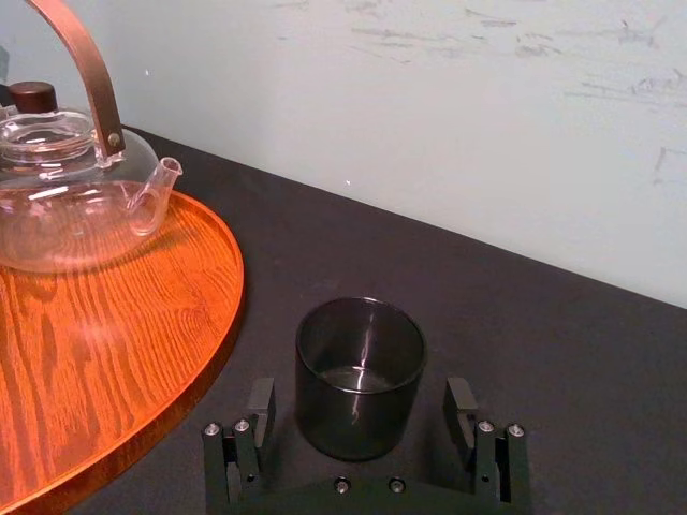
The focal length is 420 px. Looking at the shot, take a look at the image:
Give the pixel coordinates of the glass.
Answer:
(361, 361)

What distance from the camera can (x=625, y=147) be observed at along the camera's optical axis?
0.324 meters

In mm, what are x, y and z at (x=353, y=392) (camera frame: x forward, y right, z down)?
(190, 3, 58)

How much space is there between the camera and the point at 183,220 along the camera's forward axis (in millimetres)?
395

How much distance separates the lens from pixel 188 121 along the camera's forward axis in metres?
0.530

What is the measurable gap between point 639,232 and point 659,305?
6.4cm

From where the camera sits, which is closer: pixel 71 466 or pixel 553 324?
pixel 71 466

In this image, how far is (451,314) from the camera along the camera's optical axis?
323 millimetres

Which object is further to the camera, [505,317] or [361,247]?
[361,247]

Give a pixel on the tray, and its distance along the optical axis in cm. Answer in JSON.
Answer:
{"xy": [228, 311], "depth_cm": 30.2}

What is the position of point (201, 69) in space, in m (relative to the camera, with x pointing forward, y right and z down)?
(0.480, -0.165, -0.223)

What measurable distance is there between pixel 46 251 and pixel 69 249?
14 millimetres

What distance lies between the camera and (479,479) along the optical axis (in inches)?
5.49

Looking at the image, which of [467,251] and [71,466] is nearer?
[71,466]

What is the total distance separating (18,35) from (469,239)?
0.708 metres

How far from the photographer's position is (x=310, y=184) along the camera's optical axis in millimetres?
483

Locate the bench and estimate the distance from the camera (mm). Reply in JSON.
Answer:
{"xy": [558, 354], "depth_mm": 299}

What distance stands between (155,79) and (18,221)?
0.314 metres

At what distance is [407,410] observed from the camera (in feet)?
0.706

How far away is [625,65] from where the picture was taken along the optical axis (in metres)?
0.299
